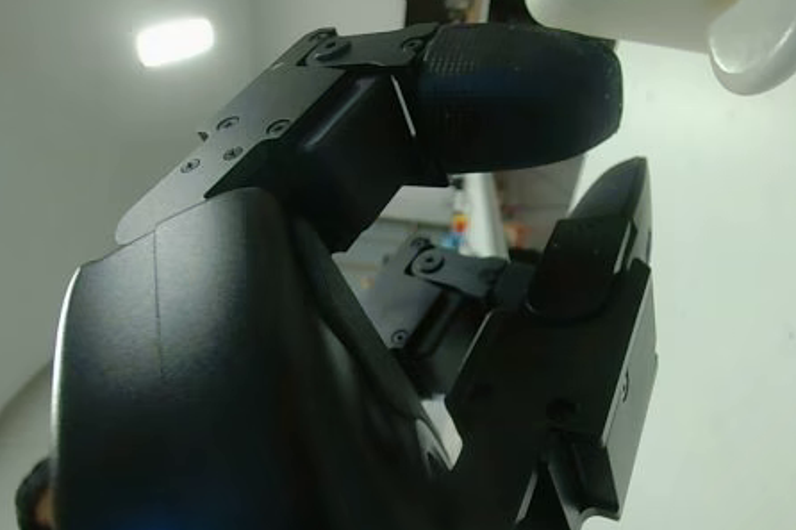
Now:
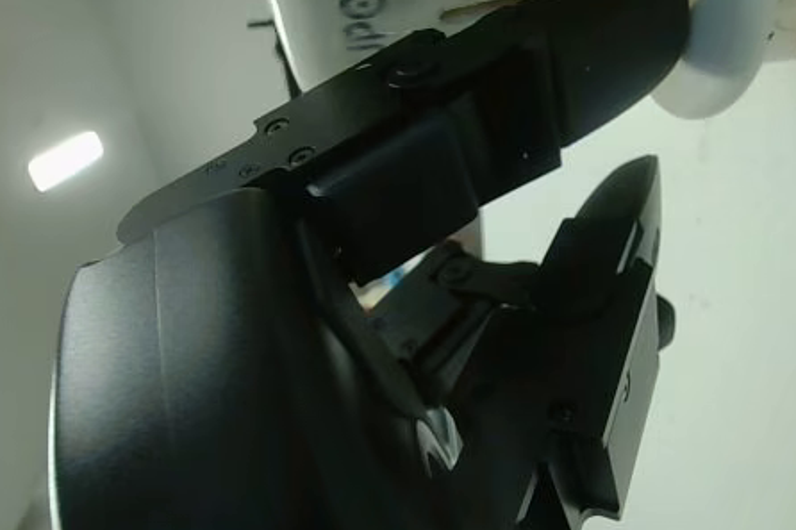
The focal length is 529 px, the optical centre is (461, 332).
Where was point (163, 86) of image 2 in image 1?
out of view
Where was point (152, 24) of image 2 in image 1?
out of view
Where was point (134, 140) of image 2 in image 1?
[244, 39]
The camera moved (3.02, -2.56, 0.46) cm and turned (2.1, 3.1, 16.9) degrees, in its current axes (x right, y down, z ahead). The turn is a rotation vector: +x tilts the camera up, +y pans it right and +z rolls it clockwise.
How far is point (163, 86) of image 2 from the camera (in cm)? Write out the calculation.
In image 1: out of view, so can't triangulate
Depth by eye ≈ 325.2 cm
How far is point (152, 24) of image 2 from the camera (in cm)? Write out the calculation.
In image 1: out of view, so can't triangulate
Depth by eye ≈ 305.1 cm
